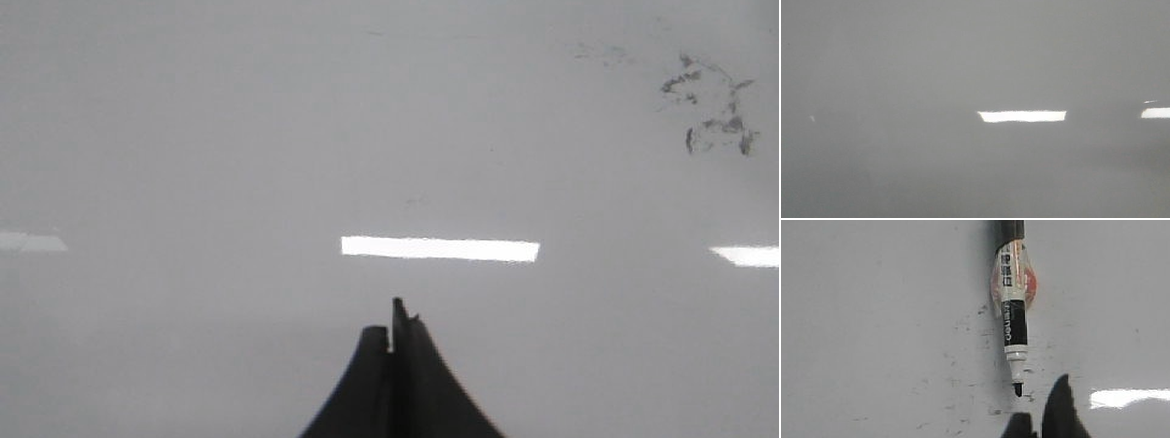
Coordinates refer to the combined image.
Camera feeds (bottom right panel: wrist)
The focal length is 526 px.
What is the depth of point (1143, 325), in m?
0.344
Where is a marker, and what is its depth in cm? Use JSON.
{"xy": [1010, 289], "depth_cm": 32.3}
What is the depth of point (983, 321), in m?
0.347
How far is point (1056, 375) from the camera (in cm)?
33.9
